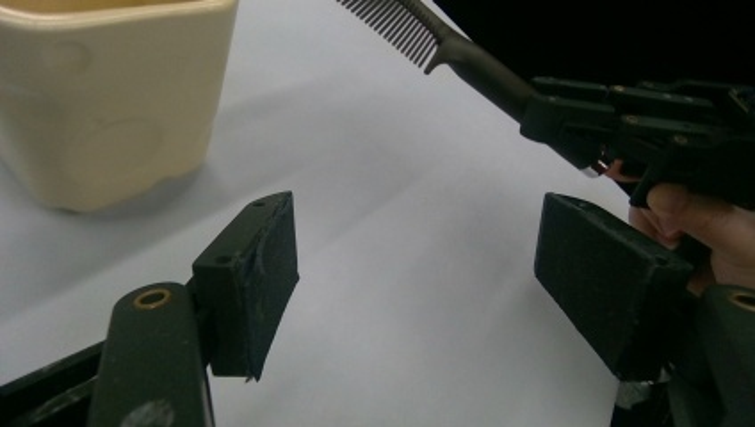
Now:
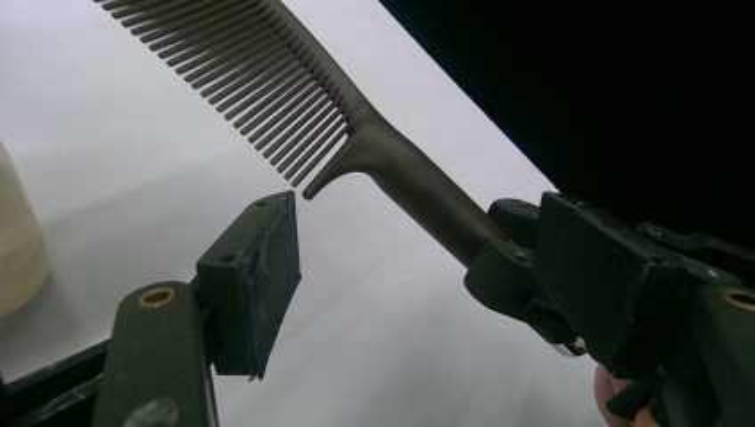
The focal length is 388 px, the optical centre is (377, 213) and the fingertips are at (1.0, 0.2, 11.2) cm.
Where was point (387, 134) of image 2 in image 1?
[461, 42]
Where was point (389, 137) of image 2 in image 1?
[463, 43]
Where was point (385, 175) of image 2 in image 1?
[463, 66]
